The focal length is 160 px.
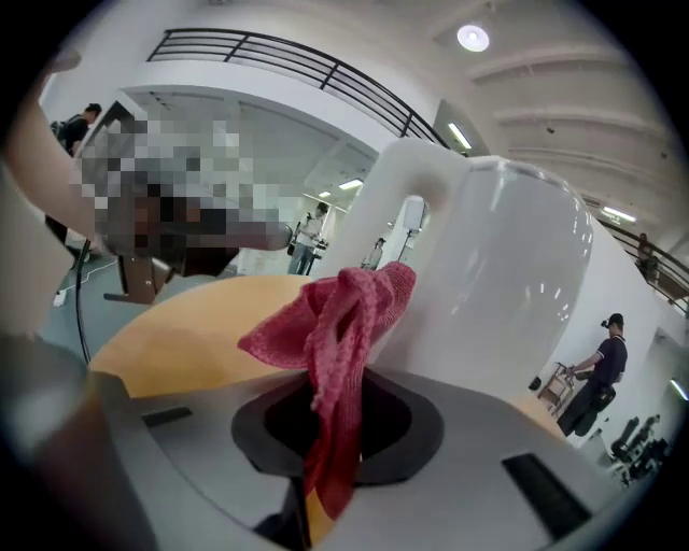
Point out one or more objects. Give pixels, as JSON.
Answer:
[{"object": "kettle", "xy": [507, 280]}, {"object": "cloth", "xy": [338, 354]}]

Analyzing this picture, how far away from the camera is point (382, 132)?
1.96 meters

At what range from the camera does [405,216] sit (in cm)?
223.3
